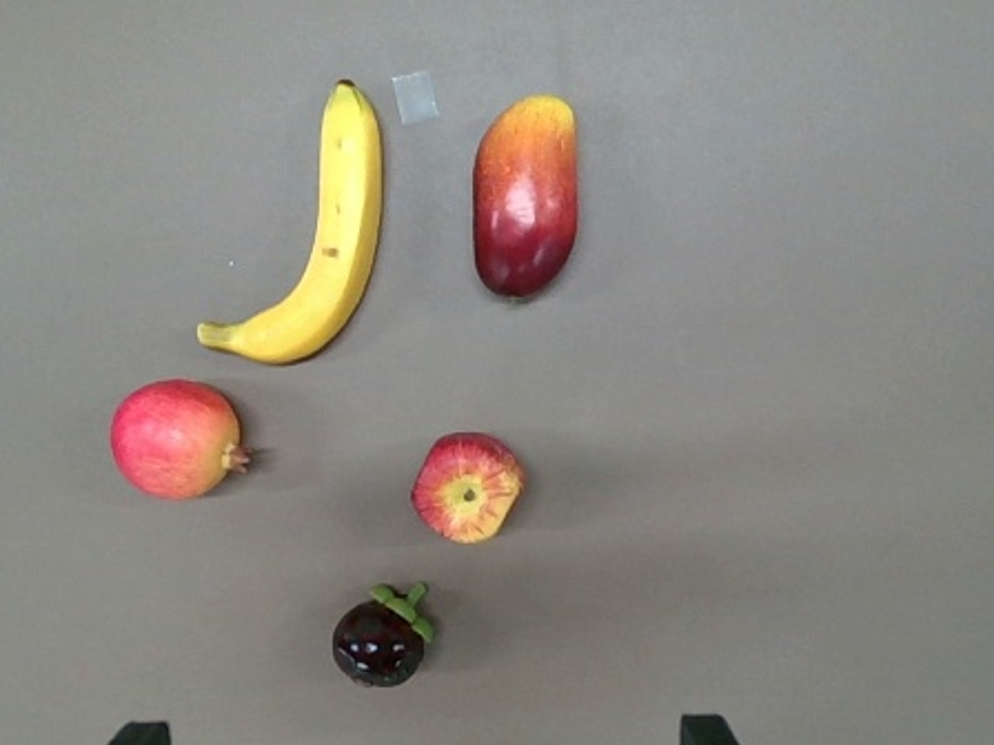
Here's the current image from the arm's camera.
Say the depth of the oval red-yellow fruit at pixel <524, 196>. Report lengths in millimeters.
500 mm
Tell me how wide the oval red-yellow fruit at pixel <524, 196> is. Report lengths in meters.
0.062 m
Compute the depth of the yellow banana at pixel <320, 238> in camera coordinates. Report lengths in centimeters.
53.2 cm
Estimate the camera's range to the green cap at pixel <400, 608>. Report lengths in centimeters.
56.9 cm
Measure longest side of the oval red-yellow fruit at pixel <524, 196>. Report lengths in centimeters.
11.5 cm
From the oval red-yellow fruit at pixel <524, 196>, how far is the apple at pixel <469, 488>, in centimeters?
17.8 cm
